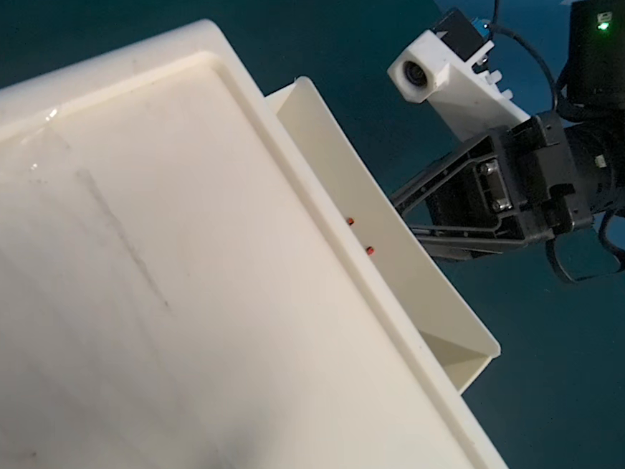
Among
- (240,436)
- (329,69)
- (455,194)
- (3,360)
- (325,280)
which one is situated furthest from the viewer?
(329,69)

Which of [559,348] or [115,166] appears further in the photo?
[559,348]

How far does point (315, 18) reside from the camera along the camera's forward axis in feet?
1.653

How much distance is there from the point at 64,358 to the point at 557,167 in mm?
278

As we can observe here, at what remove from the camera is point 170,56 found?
14.3 centimetres

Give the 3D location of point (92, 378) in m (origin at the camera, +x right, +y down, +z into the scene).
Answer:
(-0.051, 0.032, 0.104)

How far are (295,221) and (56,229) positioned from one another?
68mm

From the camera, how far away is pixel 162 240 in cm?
12.4

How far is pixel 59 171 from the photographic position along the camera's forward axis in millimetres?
116

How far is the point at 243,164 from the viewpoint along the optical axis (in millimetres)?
145

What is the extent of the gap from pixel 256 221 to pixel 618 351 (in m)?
0.542

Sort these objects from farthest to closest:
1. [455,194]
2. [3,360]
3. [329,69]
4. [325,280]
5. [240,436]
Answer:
1. [329,69]
2. [455,194]
3. [325,280]
4. [240,436]
5. [3,360]

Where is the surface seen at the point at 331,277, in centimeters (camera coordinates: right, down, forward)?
(0.4, 1.3, 14.7)

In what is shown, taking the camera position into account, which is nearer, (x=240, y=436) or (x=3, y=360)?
(x=3, y=360)

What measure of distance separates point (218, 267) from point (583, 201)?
0.238 meters

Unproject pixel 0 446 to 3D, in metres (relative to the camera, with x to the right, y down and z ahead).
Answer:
(-0.065, 0.042, 0.089)

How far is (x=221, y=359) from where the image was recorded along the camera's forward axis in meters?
0.122

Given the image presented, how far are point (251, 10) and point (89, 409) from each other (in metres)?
0.435

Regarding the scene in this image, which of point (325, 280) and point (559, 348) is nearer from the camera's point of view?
point (325, 280)

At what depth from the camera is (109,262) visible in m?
0.115

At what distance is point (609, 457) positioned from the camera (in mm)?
506

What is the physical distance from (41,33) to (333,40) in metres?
0.282

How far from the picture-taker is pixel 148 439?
0.106m
